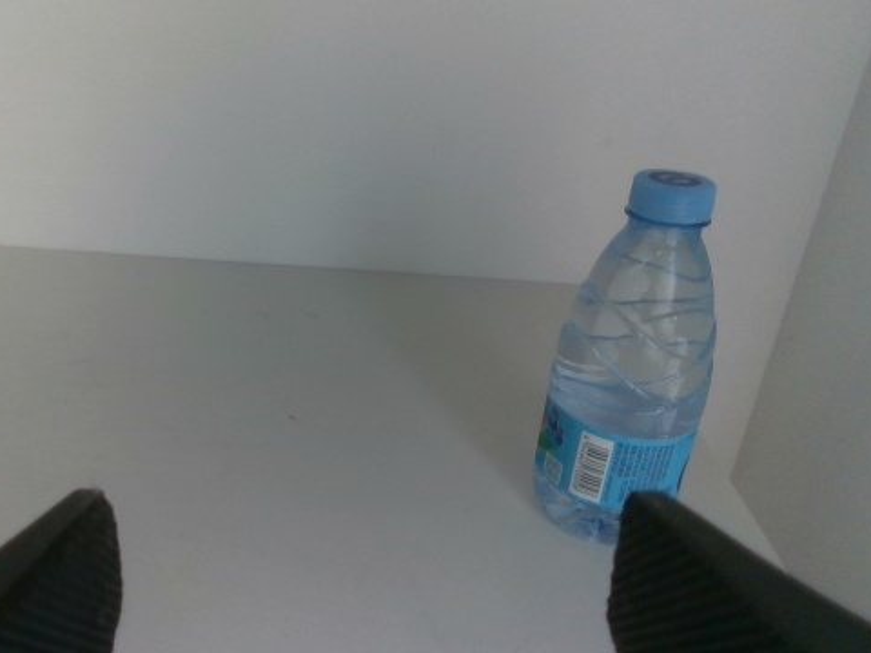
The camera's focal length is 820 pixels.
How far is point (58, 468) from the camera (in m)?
0.40
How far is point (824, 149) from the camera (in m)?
0.59
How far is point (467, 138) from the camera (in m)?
0.60
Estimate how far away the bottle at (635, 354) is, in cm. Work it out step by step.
True size ≈ 16.4 cm
Edge pixels: (591, 540), (679, 173)
Size in the image = √((679 − 591)² + (540 − 173)²) = 377 px
Distance = focal length × true size ÷ size in the image = 820 × 16.4 ÷ 377 = 35.7 cm
